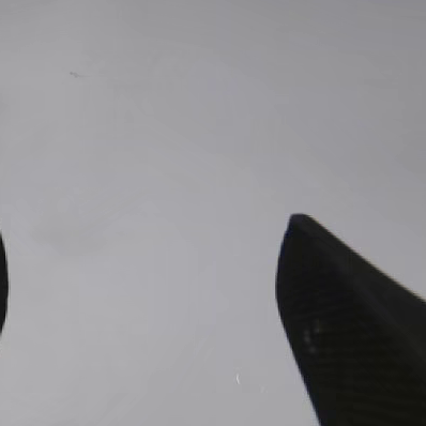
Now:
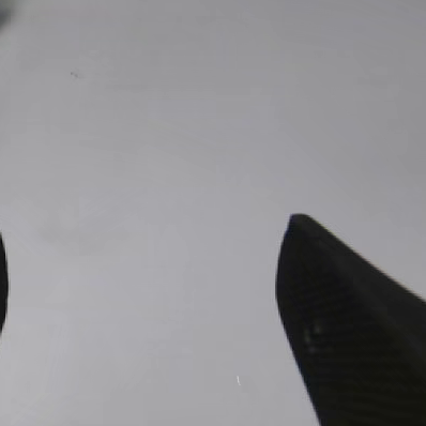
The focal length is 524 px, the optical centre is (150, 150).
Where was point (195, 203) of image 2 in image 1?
[195, 196]
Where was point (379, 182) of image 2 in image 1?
[380, 174]
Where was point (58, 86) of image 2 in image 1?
[57, 79]
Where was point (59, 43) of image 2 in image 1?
[58, 37]
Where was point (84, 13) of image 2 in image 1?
[83, 7]
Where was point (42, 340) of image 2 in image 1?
[41, 332]
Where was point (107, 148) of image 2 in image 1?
[107, 141]
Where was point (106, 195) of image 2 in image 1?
[106, 188]
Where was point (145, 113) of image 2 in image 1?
[144, 107]
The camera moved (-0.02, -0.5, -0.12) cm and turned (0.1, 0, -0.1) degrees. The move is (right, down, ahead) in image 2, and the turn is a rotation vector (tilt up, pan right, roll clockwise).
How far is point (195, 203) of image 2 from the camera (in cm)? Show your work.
Match in image 1: (195, 196)
Lens distortion: small
Without the rotation = (195, 196) rotated by (-0.1, 0, 0.1) degrees = (195, 197)
Shift in y = 197 - 203 = -6 px, too small to triangulate
Depth ~ 38.1 cm
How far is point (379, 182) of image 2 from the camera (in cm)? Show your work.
Match in image 1: (380, 174)
Lens distortion: small
Without the rotation = (380, 174) rotated by (-0.1, 0, 0.1) degrees = (380, 175)
Shift in y = 175 - 182 = -7 px, too small to triangulate
Depth ~ 38.8 cm
